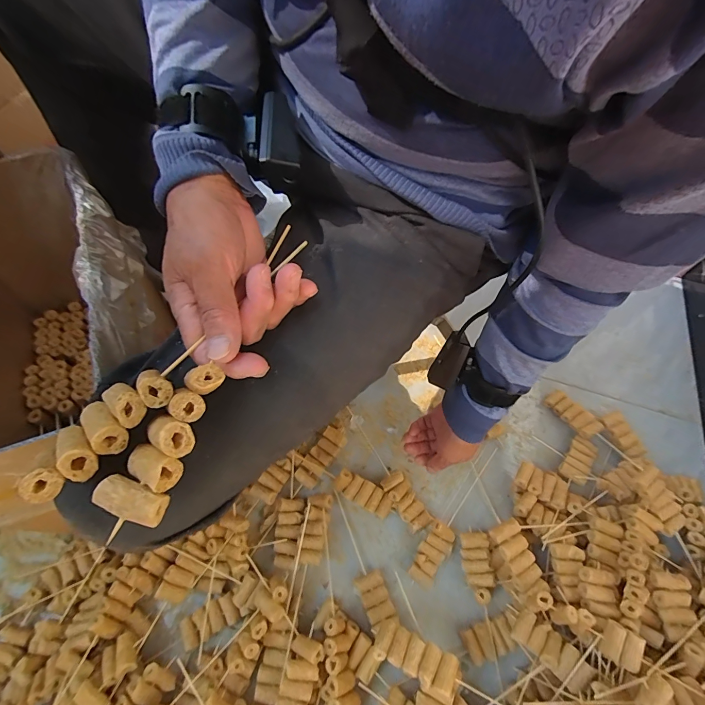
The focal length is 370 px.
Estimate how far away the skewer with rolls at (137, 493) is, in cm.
24.3
